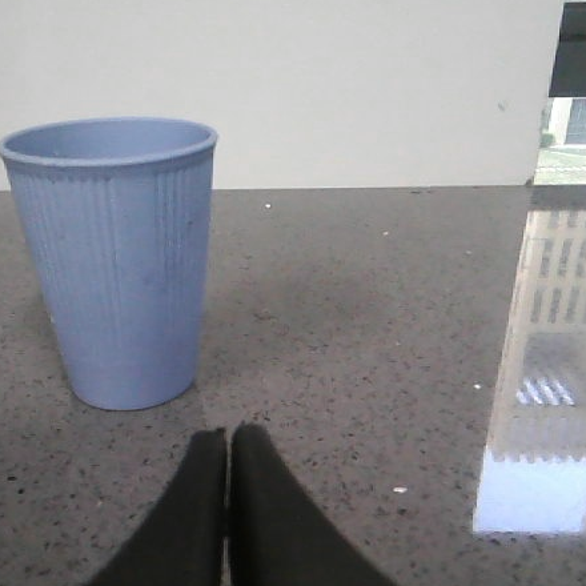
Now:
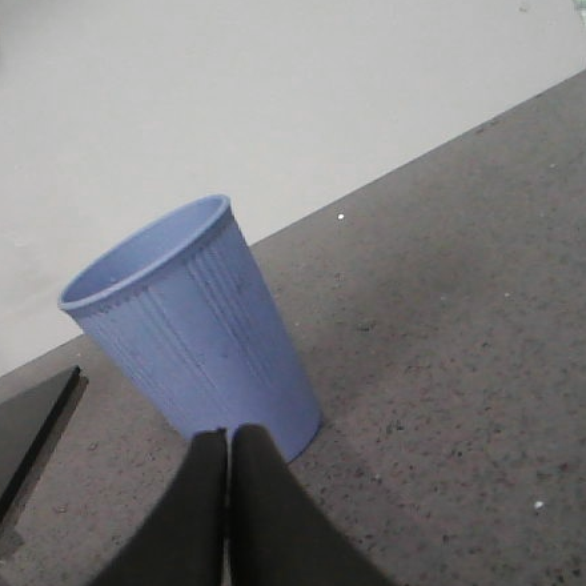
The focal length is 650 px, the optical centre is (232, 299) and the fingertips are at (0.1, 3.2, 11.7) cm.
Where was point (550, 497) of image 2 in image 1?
[384, 533]
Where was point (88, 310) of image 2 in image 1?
[34, 171]
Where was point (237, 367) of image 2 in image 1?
[152, 298]
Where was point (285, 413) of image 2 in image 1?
[170, 361]
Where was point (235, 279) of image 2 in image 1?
[190, 214]
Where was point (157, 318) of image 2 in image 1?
[102, 214]
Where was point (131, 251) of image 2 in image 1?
[87, 133]
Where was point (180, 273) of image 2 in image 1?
[146, 181]
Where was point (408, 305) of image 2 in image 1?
[306, 314]
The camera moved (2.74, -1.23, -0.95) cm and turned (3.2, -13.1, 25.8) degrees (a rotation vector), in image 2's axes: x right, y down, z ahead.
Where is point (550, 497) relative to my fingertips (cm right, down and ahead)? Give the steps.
Match in image 1: (384, 533)
Lens distortion: small
With the camera's turn undone = (384, 533) rotated by (-3.2, 13.1, -25.8) degrees = (663, 464)
Disparity in x = 663 − 550 = 113 px
Pixels from centre = 663 − 232 = 431 px
Depth = (focal length × move right − pixels from centre × move ahead) ÷ disparity = (650 × 2.74 − 431 × (-0.95)) ÷ 113 = (1781 − (-409.45)) ÷ 113 = 2190.45 ÷ 113 = 19.4 cm
Right of the camera = (x − centre x) × depth ÷ focal length = (550 − 232) × 19.4 ÷ 650 = 9.5 cm
Down from the camera = (y − centre y) × depth ÷ focal length = (497 − 299) × 19.4 ÷ 650 = 5.9 cm
Offset = (right, down, depth) − fingertips = (9.5, 5.9, 19.4) − (0.1, 3.2, 11.7) = (9.4, 2.7, 7.7) cm
Is that point where the fingertips would close? no
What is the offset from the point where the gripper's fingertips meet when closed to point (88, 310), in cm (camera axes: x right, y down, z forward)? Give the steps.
Match in image 1: (34, 171)
Lens distortion: small
With the camera's turn undone = (34, 171) rotated by (-3.2, 13.1, -25.8) degrees = (159, 274)
Disparity in x = 159 − 88 = 71 px
Pixels from centre = 159 − 232 = -73 px
Depth = (focal length × move right − pixels from centre × move ahead) ÷ disparity = (650 × 2.74 − (-73) × (-0.95)) ÷ 71 = (1781 − 69.35) ÷ 71 = 1711.65 ÷ 71 = 24.1 cm
Right of the camera = (x − centre x) × depth ÷ focal length = (88 − 232) × 24.1 ÷ 650 = -5.3 cm
Down from the camera = (y − centre y) × depth ÷ focal length = (310 − 299) × 24.1 ÷ 650 = 0.4 cm
Offset = (right, down, depth) − fingertips = (-5.3, 0.4, 24.1) − (0.1, 3.2, 11.7) = (-5.4, -2.8, 12.4) cm
Is that point where the fingertips would close? no
